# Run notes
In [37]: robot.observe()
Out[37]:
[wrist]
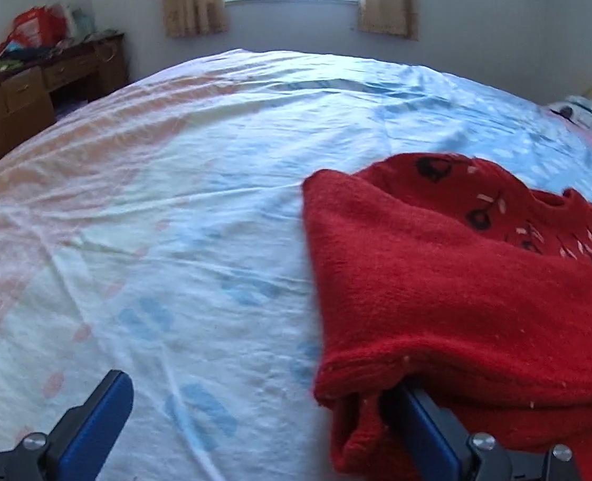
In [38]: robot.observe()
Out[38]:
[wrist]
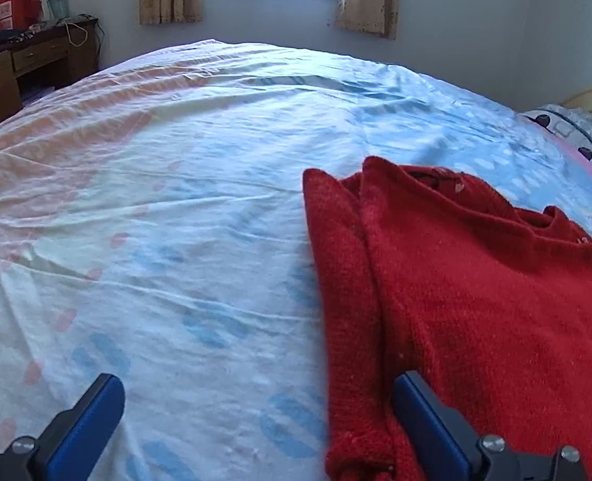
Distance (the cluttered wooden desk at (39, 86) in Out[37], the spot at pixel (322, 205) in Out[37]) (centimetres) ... 169.0
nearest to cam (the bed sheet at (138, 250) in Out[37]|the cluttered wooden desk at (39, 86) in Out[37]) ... bed sheet
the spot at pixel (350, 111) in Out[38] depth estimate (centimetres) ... 38.9
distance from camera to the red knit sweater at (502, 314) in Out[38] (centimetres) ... 13.0
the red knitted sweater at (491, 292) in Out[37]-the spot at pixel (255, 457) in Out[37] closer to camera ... spot at pixel (255, 457) in Out[37]
